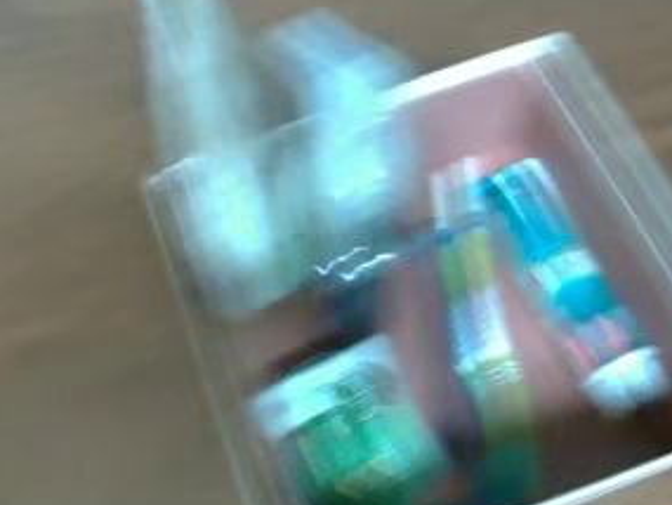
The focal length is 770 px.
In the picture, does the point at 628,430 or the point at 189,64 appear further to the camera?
the point at 628,430

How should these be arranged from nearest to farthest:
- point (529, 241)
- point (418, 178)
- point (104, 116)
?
1. point (529, 241)
2. point (418, 178)
3. point (104, 116)

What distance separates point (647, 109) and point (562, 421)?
0.194m

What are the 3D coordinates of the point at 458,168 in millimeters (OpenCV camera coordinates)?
(68, -47, 442)

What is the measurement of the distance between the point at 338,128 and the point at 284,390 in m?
0.146

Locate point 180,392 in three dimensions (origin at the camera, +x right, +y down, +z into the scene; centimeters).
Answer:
(-8.2, 7.4, 39.5)

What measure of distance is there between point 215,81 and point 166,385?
0.649 feet

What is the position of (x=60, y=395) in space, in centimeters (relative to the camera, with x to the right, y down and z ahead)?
(-14.8, 7.6, 39.6)

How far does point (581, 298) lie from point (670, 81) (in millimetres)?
162

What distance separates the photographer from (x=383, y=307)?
39.6cm

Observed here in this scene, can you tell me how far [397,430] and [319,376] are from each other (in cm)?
4.4

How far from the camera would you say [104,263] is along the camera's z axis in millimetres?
428

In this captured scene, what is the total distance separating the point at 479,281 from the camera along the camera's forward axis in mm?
415

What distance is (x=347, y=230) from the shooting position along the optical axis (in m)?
0.309

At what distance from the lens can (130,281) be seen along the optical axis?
1.387 ft

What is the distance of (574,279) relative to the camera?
1.301 ft

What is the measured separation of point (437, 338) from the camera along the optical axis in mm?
402

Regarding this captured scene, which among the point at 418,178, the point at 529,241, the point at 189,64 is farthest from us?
the point at 418,178

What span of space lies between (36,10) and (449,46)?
10.89 inches

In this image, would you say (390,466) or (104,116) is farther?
(104,116)

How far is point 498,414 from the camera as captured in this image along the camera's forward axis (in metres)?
0.385

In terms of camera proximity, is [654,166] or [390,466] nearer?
[390,466]

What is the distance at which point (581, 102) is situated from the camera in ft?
1.178
